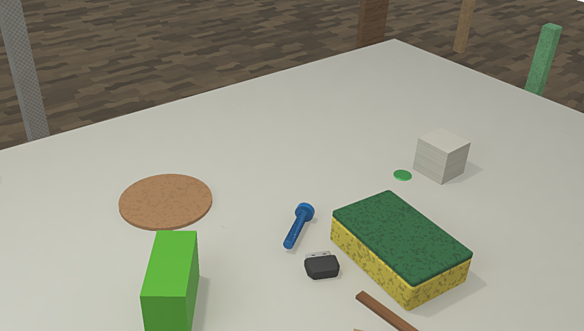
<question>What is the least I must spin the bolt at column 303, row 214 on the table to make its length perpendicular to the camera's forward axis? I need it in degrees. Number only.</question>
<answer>72</answer>
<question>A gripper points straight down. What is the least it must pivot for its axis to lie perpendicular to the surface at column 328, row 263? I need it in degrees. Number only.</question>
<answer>2</answer>
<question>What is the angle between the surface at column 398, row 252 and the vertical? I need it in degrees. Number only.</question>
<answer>90</answer>
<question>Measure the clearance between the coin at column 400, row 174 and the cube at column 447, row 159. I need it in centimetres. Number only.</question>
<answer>1.1</answer>
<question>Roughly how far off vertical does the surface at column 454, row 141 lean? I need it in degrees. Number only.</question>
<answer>90</answer>
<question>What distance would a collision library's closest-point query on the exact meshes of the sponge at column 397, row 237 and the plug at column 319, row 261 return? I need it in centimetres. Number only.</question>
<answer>1.5</answer>
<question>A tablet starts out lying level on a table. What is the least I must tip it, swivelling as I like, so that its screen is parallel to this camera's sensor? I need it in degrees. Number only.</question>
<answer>57</answer>
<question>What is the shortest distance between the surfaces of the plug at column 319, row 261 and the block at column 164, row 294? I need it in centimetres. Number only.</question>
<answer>9.3</answer>
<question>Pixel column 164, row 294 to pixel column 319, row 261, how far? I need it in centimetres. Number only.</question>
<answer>14.9</answer>
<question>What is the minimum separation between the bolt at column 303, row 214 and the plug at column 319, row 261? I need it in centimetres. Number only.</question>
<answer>1.5</answer>
